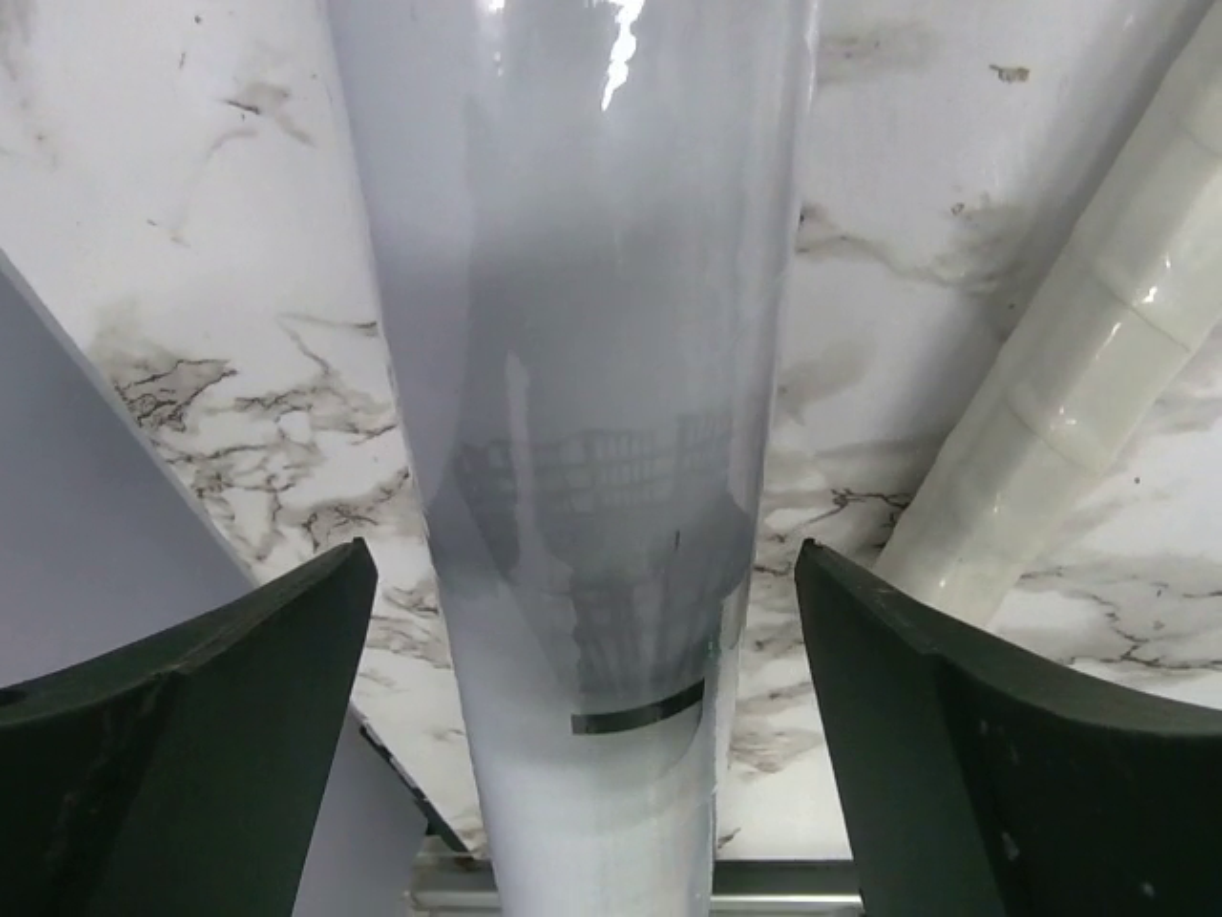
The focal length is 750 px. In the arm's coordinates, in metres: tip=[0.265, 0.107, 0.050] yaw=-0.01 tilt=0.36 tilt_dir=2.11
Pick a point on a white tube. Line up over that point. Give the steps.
White tube: at (1127, 306)
Spot straight below the gripper: (621, 460)
Gap right in the picture ≈ 0.086 m
Gap up in the picture ≈ 0.054 m
Picture right, in the arm's axes = (cos(yaw), sin(yaw)) = (cos(-0.01), sin(-0.01)) = (1.000, -0.010)
Picture up, in the arm's axes = (-sin(yaw), cos(yaw)) = (0.010, 1.000)
Move = gap right × picture right + gap up × picture up = 0.086 × (1.000, -0.010) + 0.054 × (0.010, 1.000) = (0.087, 0.053) m
Goal = tip + move = (0.265, 0.107) + (0.087, 0.053) = (0.352, 0.160) m
Length of the move = √(0.087² + 0.053²) = 0.102 m
Lined up before the move (within 0.02 m)? 0.102 ≥ 0.02, so no
